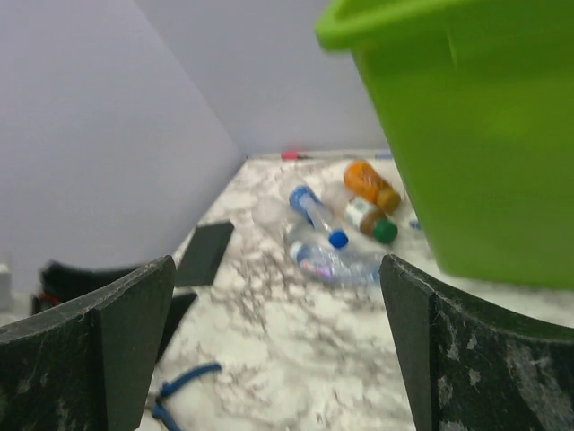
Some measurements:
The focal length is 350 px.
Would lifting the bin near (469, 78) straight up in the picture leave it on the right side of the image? Yes
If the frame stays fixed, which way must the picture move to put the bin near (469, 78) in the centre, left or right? Left
